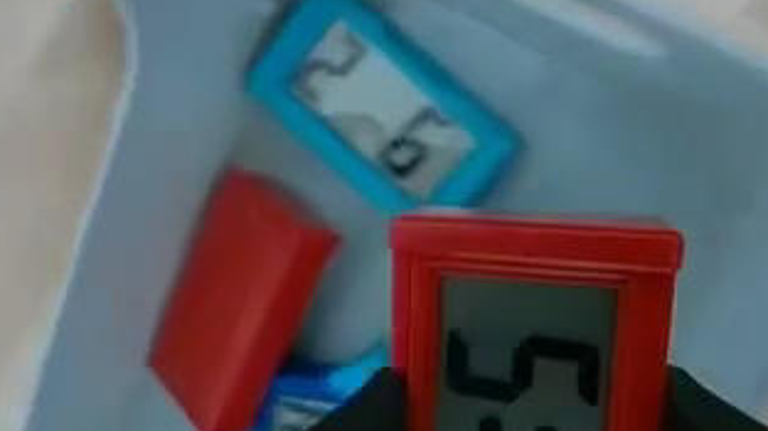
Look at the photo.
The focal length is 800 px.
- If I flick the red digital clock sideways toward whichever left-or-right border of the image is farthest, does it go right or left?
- Left.
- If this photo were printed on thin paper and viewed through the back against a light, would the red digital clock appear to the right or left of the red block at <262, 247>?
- Left.
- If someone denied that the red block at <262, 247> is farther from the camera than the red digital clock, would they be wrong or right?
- Wrong.
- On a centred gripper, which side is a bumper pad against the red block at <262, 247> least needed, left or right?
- Right.
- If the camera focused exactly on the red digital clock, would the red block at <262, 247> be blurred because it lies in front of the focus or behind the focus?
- Behind the focus.
